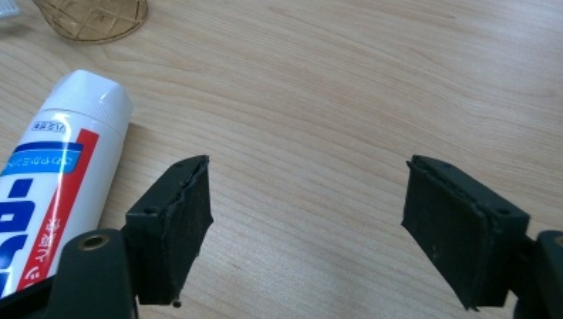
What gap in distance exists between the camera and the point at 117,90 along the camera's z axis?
156 millimetres

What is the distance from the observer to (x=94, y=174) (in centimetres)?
13.6

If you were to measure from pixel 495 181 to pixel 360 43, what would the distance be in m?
0.129

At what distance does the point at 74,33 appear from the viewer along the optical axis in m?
0.212

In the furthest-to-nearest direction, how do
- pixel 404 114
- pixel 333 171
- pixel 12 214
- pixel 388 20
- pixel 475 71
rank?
pixel 388 20
pixel 475 71
pixel 404 114
pixel 333 171
pixel 12 214

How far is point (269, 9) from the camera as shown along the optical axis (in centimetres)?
24.7

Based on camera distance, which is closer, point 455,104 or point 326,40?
point 455,104

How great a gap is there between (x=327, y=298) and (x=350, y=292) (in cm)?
1.0

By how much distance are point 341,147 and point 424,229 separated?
0.294 feet

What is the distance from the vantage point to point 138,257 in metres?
0.066

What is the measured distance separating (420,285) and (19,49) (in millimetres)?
290

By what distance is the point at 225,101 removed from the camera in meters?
0.192

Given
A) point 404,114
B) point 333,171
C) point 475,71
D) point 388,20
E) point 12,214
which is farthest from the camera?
point 388,20

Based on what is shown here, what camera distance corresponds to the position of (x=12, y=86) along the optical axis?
0.639 ft

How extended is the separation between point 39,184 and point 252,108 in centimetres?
11.2

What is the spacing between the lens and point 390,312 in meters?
0.132

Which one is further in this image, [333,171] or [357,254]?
[333,171]

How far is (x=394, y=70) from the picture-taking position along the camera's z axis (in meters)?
0.212

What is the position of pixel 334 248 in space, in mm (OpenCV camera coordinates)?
(25, 42, 146)

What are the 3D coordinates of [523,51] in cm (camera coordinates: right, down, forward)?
(18.0, -8.0, 22.7)

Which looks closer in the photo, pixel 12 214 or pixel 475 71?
pixel 12 214

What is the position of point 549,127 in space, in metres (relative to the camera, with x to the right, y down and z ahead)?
(0.164, -0.020, 0.188)

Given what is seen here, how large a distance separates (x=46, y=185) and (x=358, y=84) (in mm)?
177
